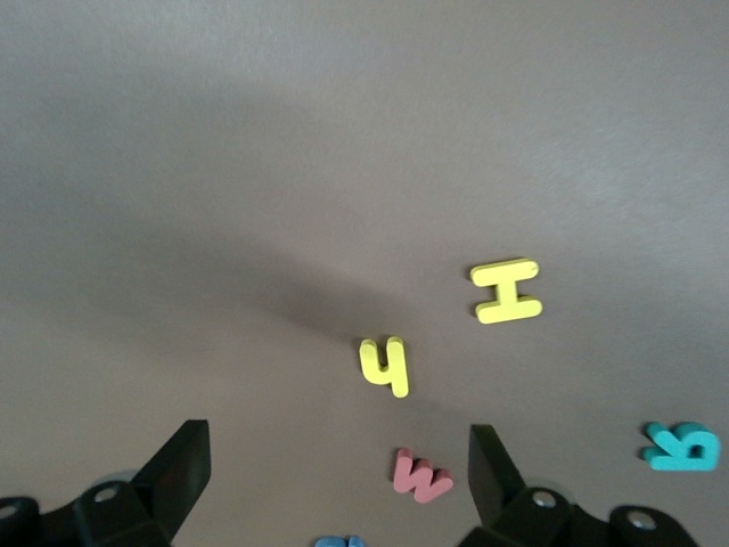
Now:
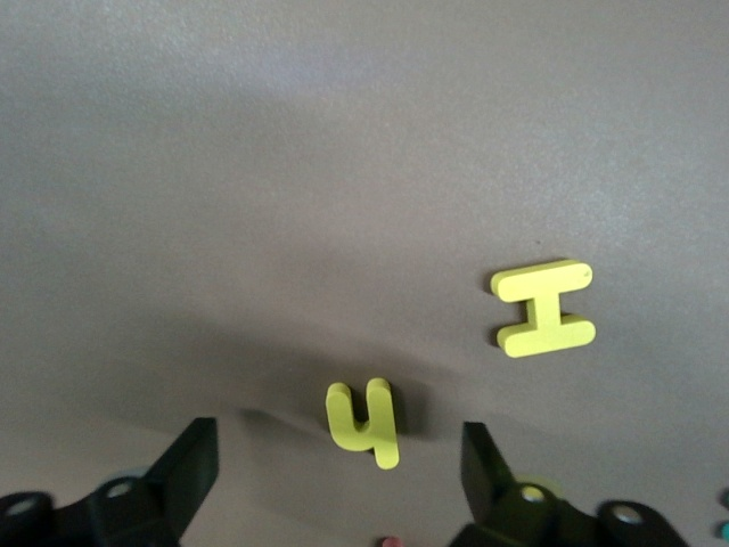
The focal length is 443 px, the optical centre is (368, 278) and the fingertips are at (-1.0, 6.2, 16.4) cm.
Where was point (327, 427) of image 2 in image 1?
[360, 368]
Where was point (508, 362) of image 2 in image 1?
[483, 327]
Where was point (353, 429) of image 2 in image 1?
[378, 370]
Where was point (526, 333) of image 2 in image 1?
[494, 307]
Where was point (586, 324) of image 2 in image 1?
[535, 302]
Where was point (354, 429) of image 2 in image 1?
[379, 370]
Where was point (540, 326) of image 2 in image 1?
[503, 303]
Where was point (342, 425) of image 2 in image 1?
[370, 367]
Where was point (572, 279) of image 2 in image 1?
[524, 272]
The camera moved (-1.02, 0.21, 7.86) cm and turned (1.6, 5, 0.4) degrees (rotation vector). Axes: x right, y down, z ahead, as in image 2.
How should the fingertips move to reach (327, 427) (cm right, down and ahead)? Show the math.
In image 1: (360, 368)
Lens distortion: small
With the camera's turn undone = (360, 368) rotated by (-1.6, -5, -0.4) degrees = (322, 382)
Parallax in y = 382 - 427 = -45 px
Pixels from centre = 382 - 278 = 104 px
Depth = (focal length * move down - pixels from centre * move ahead) / parallax = (443 * 0.21 - 104 * 7.86) / (-45) = (93.03 - 817.44) / (-45) = -724.41 / (-45) = 16.1 cm
Right of the camera = (x - centre x) * depth / focal length = (327 - 368) * 16.1 / 443 = -1.5 cm
Down from the camera = (y - centre y) * depth / focal length = (427 - 278) * 16.1 / 443 = 5.4 cm
Offset = (right, down, depth) - fingertips = (-1.5, 5.4, 16.1) - (-1.0, 6.2, 16.4) = (-0.5, -0.8, -0.3) cm
Would the fingertips close on that exact spot? yes
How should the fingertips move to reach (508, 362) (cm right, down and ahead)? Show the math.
In image 1: (483, 327)
Lens distortion: small
With the camera's turn undone = (483, 327) rotated by (-1.6, -5, -0.4) degrees = (443, 338)
Parallax in x = 443 - 508 = -65 px
Pixels from centre = 443 - 368 = 75 px
Depth = (focal length * move right - pixels from centre * move ahead) / parallax = (443 * (-1.02) - 75 * 7.86) / (-65) = (-451.86 - 589.5) / (-65) = -1041.36 / (-65) = 16.0 cm
Right of the camera = (x - centre x) * depth / focal length = (508 - 368) * 16.0 / 443 = 5.1 cm
Down from the camera = (y - centre y) * depth / focal length = (362 - 278) * 16.0 / 443 = 3.0 cm
Offset = (right, down, depth) - fingertips = (5.1, 3.0, 16.0) - (-1.0, 6.2, 16.4) = (6.1, -3.2, -0.4) cm
Would the fingertips close on that exact spot? no
